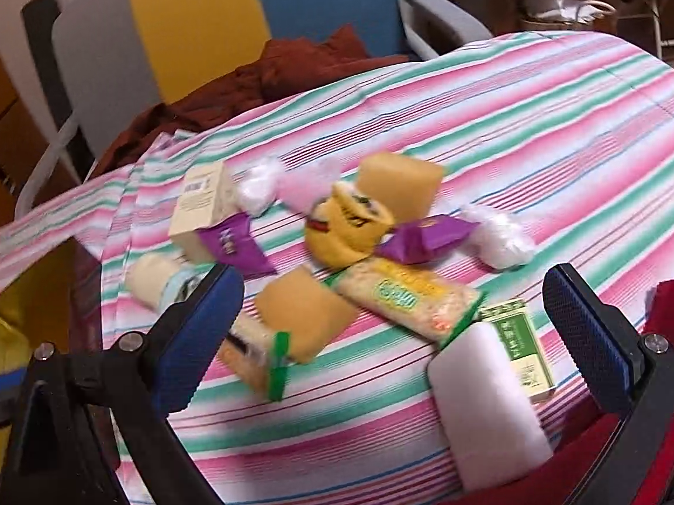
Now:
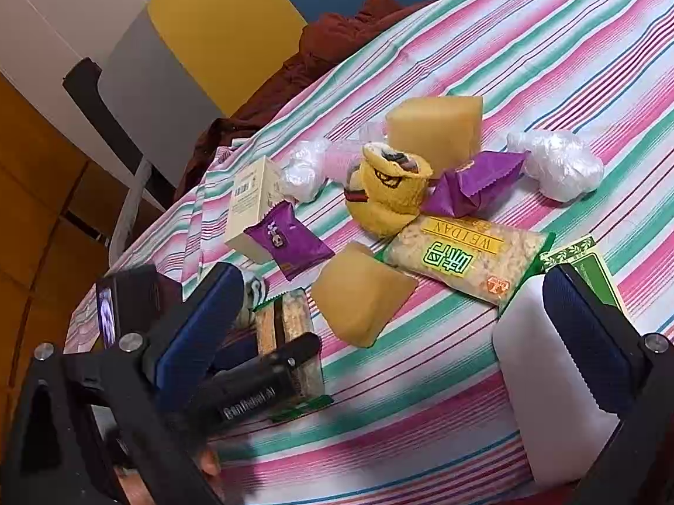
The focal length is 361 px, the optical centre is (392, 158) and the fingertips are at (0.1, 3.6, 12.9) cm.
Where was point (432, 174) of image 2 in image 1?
[393, 223]
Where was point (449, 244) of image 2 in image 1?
[398, 284]
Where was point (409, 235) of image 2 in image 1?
[360, 270]
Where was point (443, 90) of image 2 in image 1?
[402, 147]
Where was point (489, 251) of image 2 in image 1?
[434, 296]
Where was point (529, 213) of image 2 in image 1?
[466, 272]
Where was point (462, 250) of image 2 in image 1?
[410, 291]
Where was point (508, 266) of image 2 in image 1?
[449, 310]
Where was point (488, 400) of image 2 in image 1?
[420, 421]
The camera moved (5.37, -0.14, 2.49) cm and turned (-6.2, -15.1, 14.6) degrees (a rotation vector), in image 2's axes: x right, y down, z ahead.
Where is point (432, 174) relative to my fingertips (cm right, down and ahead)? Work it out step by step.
In image 1: (393, 223)
Lens distortion: small
Corrected for the turn = (393, 223) rotated by (6.2, 15.1, -14.6) degrees = (501, 171)
Parallax in x = 501 − 432 = 69 px
Pixels from centre = 501 − 392 = 109 px
Depth = (focal length × move right − pixels from centre × move ahead) / parallax = (361 × 5.37 − 109 × 2.49) / 69 = (1938.57 − 271.41) / 69 = 1667.16 / 69 = 24.2 cm
Right of the camera = (x − centre x) × depth / focal length = (432 − 392) × 24.2 / 361 = 2.7 cm
Down from the camera = (y − centre y) × depth / focal length = (174 − 158) × 24.2 / 361 = 1.1 cm
Offset = (right, down, depth) − fingertips = (2.7, 1.1, 24.2) − (0.1, 3.6, 12.9) = (2.6, -2.5, 11.3) cm
If I closed now, would that point be between the fingertips? no
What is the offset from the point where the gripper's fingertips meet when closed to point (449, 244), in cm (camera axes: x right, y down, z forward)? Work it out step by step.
In image 1: (398, 284)
Lens distortion: small
Corrected for the turn = (398, 284) rotated by (6.2, 15.1, -14.6) degrees = (521, 229)
Parallax in x = 521 − 449 = 72 px
Pixels from centre = 521 − 392 = 129 px
Depth = (focal length × move right − pixels from centre × move ahead) / parallax = (361 × 5.37 − 129 × 2.49) / 72 = (1938.57 − 321.21) / 72 = 1617.36 / 72 = 22.5 cm
Right of the camera = (x − centre x) × depth / focal length = (449 − 392) × 22.5 / 361 = 3.6 cm
Down from the camera = (y − centre y) × depth / focal length = (244 − 158) × 22.5 / 361 = 5.4 cm
Offset = (right, down, depth) − fingertips = (3.6, 5.4, 22.5) − (0.1, 3.6, 12.9) = (3.5, 1.8, 9.6) cm
If I closed now, would that point be between the fingertips? no
